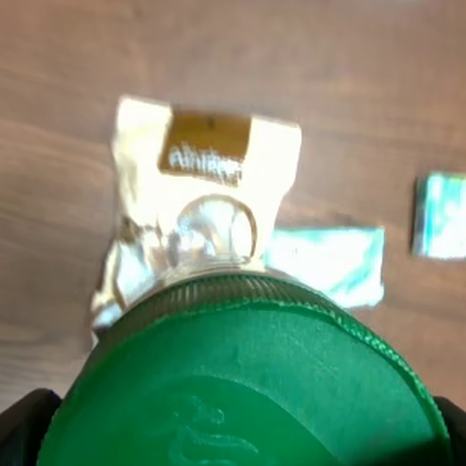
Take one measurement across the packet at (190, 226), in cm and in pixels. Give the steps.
Actual span ~ 13.0 cm
Edges: (119, 216), (270, 239)
Span in the image = sqrt((270 - 119)**2 + (239 - 216)**2) = 153 px
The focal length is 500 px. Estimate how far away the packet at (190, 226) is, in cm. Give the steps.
Depth = focal length * actual span / span in the image = 500 * 13.0 / 153 = 42.5 cm
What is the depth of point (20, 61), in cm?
40.0
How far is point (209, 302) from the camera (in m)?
0.076
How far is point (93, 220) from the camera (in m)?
0.416
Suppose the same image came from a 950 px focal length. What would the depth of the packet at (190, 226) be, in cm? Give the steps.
Depth = focal length * actual span / span in the image = 950 * 13.0 / 153 = 80.7 cm
